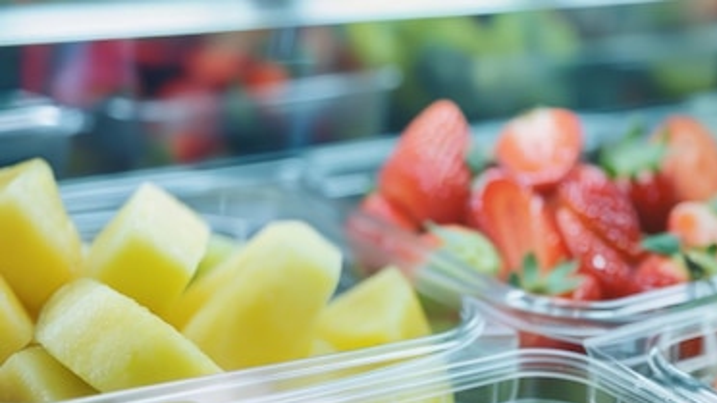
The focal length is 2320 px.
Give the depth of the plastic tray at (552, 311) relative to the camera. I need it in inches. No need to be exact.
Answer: about 21 in
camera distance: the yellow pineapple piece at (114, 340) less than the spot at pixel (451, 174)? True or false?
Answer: true
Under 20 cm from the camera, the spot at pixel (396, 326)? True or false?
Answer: false
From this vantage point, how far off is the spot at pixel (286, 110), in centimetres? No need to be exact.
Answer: about 61 cm
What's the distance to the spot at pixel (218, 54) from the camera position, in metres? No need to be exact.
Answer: about 0.59 m
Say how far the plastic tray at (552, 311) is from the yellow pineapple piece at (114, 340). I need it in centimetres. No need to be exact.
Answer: about 11 cm
